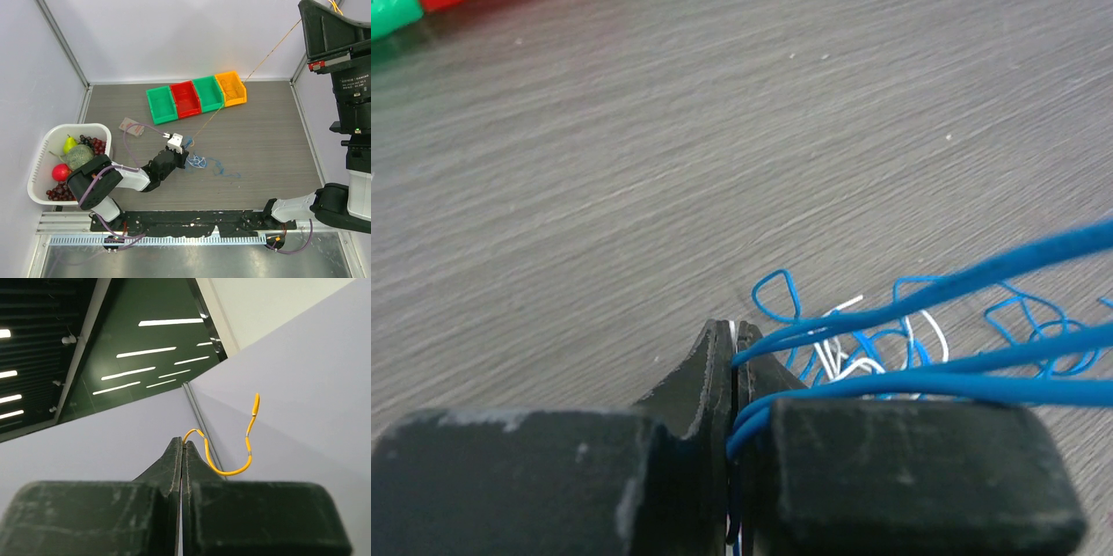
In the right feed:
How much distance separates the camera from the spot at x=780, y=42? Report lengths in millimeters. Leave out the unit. 276
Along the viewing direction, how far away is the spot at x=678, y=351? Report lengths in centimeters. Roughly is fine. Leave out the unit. 20
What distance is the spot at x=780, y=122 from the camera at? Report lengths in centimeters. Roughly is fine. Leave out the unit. 25
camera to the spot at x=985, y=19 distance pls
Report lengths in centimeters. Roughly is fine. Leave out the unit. 33
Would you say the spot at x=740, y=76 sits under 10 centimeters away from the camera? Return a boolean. False
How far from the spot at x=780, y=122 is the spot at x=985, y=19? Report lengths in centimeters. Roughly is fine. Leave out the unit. 20
